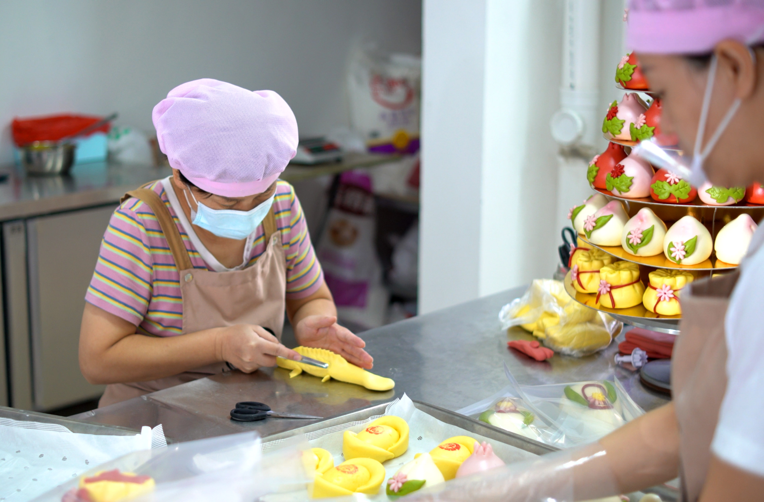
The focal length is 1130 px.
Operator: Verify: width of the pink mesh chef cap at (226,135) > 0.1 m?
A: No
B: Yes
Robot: B
